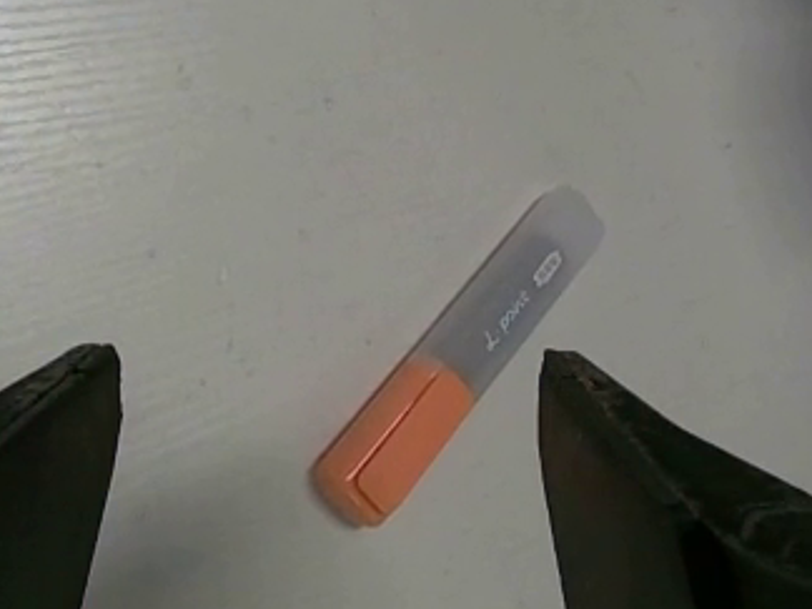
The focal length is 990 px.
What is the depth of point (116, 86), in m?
0.24
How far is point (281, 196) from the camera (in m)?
0.26
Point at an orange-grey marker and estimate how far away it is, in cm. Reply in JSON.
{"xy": [409, 419], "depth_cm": 26.2}
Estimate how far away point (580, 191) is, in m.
0.31
